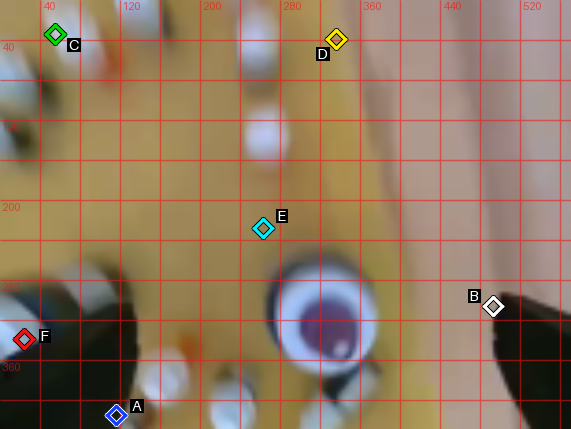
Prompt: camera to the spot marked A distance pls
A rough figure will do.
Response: Around 0.09 m

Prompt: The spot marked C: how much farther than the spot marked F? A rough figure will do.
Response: Around 0.06 m

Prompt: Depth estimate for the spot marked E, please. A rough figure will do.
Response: Around 0.22 m

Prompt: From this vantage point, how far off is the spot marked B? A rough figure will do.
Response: Around 0.22 m

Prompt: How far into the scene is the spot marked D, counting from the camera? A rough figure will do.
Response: Around 0.21 m

